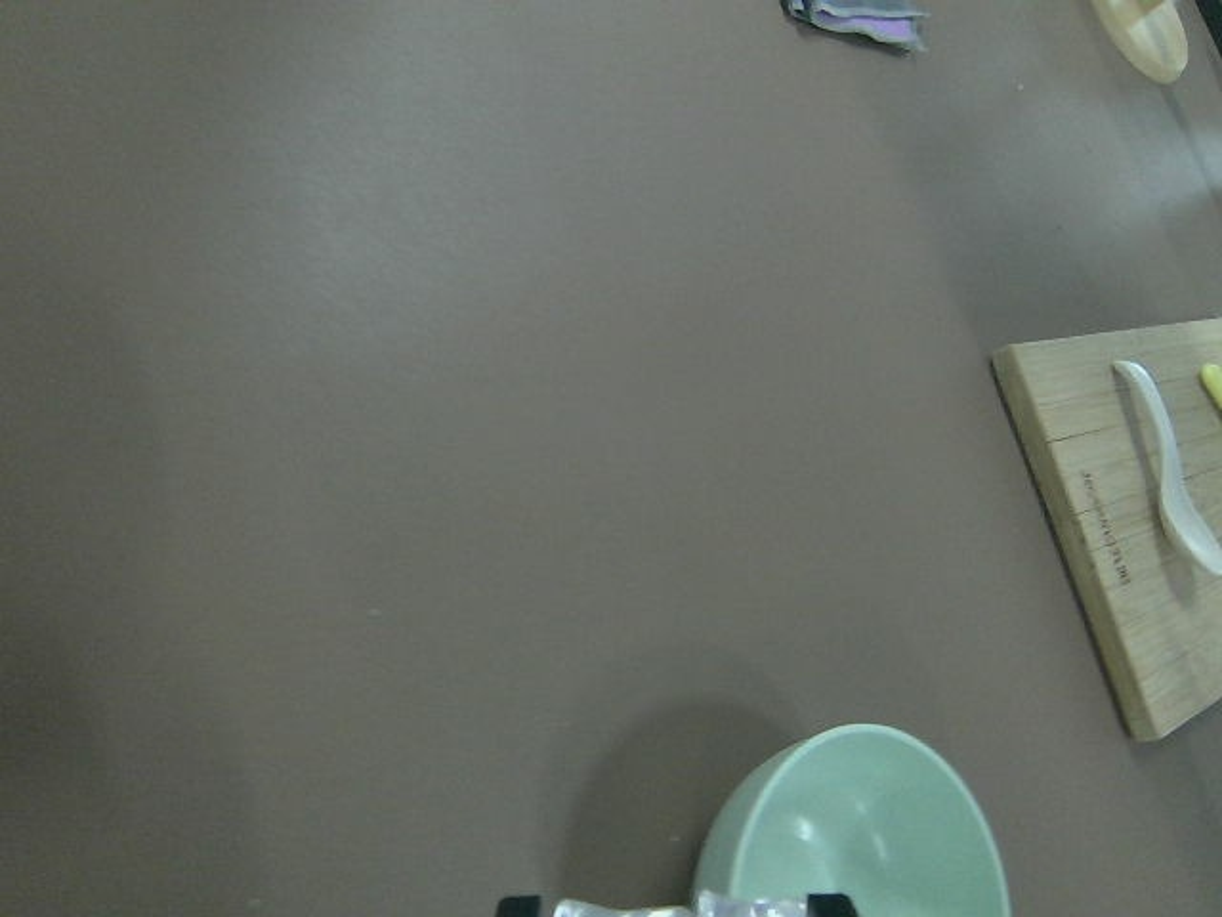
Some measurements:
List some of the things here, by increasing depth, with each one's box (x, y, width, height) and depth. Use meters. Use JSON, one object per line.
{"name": "light green bowl", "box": [695, 724, 315, 193], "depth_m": 0.370}
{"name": "wooden cutting board", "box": [993, 319, 229, 422], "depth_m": 0.524}
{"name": "white spoon", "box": [1113, 361, 109, 214], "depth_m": 0.550}

